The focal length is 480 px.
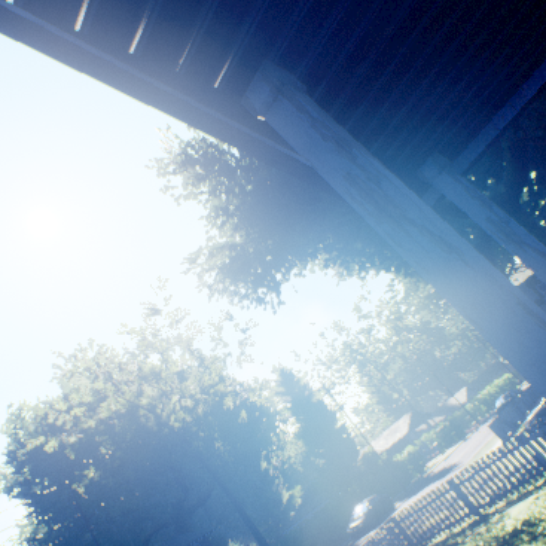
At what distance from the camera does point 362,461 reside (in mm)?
51423

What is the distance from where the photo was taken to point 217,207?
32028 millimetres

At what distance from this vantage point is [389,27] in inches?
117

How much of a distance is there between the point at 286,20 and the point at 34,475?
67.3m

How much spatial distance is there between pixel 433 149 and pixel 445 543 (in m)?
13.1

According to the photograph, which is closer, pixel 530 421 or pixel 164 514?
pixel 530 421

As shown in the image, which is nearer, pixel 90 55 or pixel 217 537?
pixel 90 55

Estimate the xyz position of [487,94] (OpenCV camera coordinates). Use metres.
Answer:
(1.78, -1.46, 4.37)

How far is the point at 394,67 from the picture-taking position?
3.28 meters

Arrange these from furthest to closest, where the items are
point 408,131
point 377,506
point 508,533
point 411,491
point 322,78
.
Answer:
1. point 411,491
2. point 377,506
3. point 508,533
4. point 408,131
5. point 322,78

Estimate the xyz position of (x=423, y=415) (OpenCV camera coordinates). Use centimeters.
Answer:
(2261, 2216, 7224)

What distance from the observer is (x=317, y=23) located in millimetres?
2601

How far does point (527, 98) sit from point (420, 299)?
32.0 metres

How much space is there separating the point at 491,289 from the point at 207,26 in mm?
1634

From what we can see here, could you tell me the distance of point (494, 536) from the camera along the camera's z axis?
423 inches

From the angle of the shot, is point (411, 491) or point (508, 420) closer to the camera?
point (508, 420)

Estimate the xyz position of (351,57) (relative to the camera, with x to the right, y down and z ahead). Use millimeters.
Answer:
(436, -1215, 2950)

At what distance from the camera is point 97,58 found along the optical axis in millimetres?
3199

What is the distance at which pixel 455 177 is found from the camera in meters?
4.46

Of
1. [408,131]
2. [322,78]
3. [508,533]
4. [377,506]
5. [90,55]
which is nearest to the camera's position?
[322,78]

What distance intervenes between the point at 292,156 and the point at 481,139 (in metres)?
1.96

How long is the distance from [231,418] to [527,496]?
53.4 meters

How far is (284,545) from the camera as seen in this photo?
31664 millimetres
